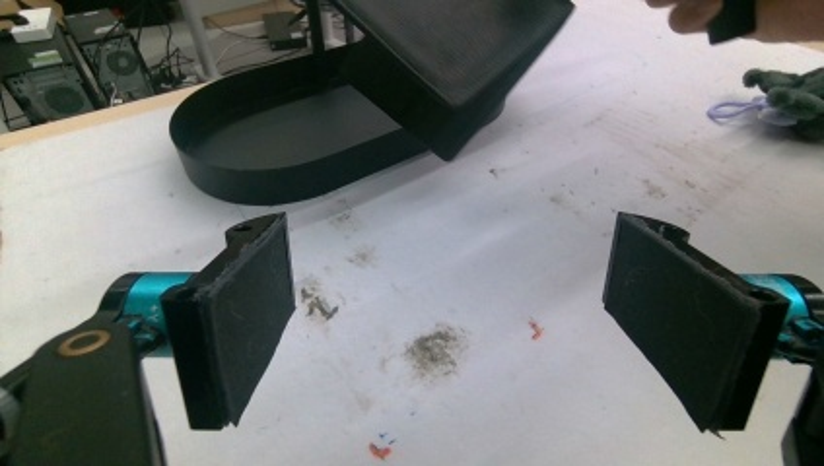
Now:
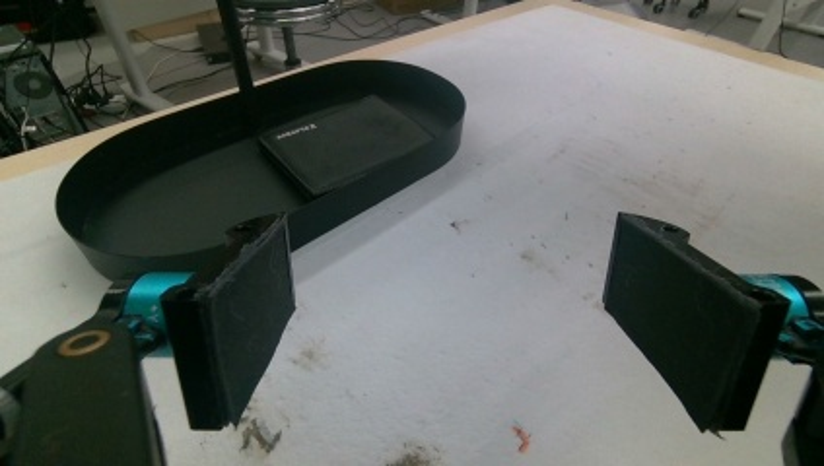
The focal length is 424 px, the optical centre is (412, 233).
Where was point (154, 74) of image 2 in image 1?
[222, 59]
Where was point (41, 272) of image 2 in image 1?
[154, 185]
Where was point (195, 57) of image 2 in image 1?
[260, 43]
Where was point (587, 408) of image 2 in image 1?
[595, 315]
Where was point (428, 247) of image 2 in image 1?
[468, 187]
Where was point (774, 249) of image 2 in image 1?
[796, 210]
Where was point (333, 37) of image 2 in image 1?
hidden
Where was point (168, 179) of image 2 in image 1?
[250, 123]
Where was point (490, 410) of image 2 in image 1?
[510, 308]
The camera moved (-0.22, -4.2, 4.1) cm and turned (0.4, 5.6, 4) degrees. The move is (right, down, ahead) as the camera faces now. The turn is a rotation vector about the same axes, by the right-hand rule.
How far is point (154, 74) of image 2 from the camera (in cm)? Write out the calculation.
Same point in image 1: (222, 59)
Lens distortion: small
Corrected for the turn = (222, 59) rotated by (-0.4, -5.6, -4) degrees = (158, 69)
Disparity in y = 69 − 74 = -5 px, too small to triangulate
Estimated depth ≈ 183.3 cm
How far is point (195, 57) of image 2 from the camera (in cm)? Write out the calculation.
Same point in image 1: (260, 43)
Lens distortion: small
Corrected for the turn = (260, 43) rotated by (-0.4, -5.6, -4) degrees = (198, 51)
Disparity in y = 51 − 57 = -6 px, too small to triangulate
Estimated depth ≈ 197.8 cm
